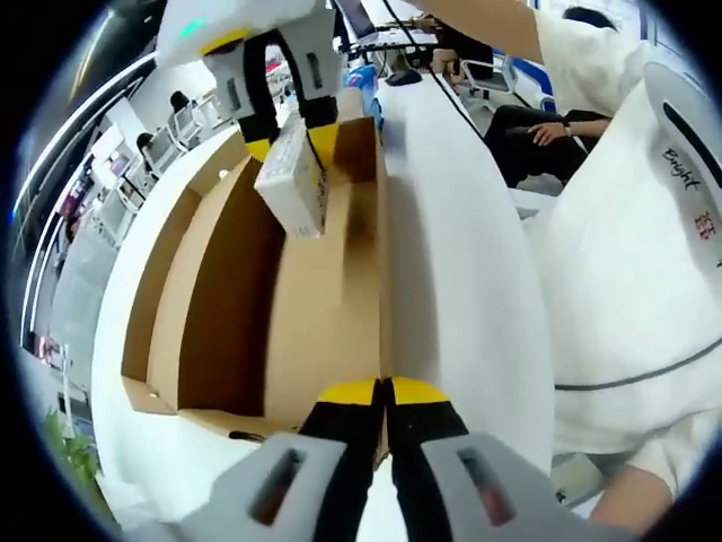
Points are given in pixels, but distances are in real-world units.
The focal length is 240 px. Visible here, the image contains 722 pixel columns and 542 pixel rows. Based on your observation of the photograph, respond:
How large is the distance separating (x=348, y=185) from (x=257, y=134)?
16.6cm

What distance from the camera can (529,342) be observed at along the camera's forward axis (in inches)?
6.83

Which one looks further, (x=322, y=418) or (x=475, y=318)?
(x=475, y=318)

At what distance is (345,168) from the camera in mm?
272

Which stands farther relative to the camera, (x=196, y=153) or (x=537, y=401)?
(x=196, y=153)

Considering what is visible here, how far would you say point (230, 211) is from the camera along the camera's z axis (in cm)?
20.1

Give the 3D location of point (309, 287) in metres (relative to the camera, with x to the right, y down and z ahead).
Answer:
(-0.071, 0.014, 0.235)

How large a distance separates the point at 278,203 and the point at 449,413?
0.469 feet

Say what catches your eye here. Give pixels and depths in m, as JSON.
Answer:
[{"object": "pack", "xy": [293, 181], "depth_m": 0.122}, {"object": "white bench", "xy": [451, 260], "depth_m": 0.224}]

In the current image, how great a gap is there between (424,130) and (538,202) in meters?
0.238

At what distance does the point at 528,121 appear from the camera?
0.689 m

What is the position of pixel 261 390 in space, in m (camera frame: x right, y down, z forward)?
(-0.117, 0.115, 0.194)

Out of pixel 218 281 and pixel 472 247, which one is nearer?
pixel 218 281

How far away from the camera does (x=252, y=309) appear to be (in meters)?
0.223

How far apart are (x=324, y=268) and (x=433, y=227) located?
123 mm

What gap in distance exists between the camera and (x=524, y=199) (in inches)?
13.74

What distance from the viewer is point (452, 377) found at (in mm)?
176

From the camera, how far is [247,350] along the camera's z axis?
0.201 m
